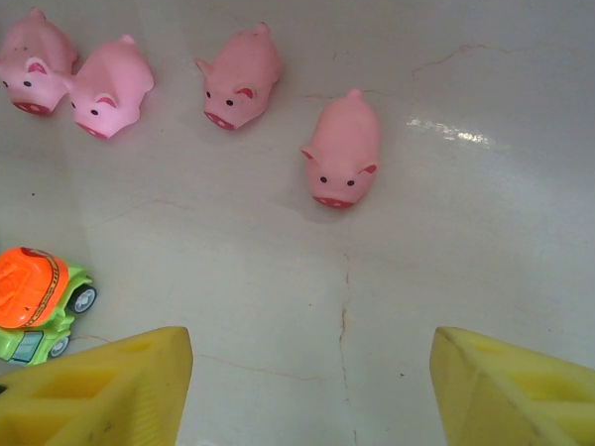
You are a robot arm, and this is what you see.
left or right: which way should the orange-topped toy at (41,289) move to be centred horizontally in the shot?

Right

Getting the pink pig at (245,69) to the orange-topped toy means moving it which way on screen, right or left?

Left

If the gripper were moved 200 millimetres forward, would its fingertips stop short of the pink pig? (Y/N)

N

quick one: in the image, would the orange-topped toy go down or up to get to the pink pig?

Up

